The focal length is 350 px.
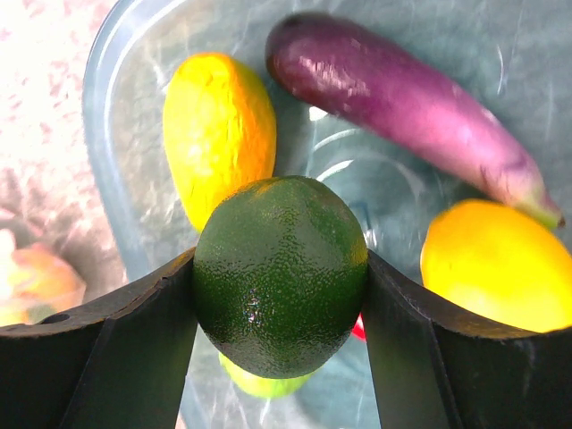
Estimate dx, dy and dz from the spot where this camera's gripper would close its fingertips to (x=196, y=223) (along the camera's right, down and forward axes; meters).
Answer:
(-0.053, -0.012, 0.064)

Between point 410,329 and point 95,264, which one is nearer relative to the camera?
point 410,329

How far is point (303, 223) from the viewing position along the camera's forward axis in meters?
0.11

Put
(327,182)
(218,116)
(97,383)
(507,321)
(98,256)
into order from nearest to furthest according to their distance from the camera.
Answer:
(97,383) → (507,321) → (218,116) → (327,182) → (98,256)

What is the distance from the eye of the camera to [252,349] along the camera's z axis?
11.0 centimetres

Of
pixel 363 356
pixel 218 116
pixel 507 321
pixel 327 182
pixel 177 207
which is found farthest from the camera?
pixel 177 207

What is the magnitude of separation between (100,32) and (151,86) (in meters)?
0.06

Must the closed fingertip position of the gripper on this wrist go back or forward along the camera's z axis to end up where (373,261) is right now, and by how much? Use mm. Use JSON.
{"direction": "back", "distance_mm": 24}

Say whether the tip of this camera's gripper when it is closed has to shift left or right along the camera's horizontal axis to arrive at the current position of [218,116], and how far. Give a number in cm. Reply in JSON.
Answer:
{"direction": "left", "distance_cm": 3.2}

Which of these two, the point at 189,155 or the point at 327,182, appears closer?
the point at 189,155

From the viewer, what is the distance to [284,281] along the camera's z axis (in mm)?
104

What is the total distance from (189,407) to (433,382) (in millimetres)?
355

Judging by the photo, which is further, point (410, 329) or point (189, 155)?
point (189, 155)

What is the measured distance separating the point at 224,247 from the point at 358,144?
0.13 meters

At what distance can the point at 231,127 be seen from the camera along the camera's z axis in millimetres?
176

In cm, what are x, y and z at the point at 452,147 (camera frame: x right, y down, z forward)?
(7.4, -3.0, 16.3)

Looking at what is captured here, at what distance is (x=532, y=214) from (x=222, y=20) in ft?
0.69

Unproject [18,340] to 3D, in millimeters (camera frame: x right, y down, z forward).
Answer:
(-38, 18, 49)

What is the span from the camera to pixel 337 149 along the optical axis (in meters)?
0.22

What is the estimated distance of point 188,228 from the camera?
28.4 centimetres

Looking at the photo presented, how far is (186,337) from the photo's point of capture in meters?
0.12

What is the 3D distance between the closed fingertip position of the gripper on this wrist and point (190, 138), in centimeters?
8.1

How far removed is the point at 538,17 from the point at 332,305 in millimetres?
173

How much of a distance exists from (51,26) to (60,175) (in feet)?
0.41

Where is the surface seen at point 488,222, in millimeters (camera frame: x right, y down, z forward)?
(92, 4, 164)

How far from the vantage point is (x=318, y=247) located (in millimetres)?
108

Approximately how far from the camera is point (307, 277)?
0.345 ft
